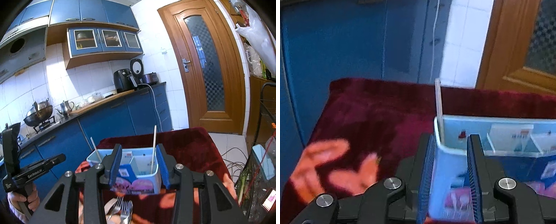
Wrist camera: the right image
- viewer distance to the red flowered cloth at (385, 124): 396 mm
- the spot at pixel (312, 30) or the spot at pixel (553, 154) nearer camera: the spot at pixel (553, 154)
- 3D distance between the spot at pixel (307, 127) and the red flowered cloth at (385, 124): 409 mm
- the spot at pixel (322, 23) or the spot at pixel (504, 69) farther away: the spot at pixel (504, 69)
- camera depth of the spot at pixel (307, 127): 670 mm
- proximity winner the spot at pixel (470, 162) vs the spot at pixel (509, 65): the spot at pixel (470, 162)
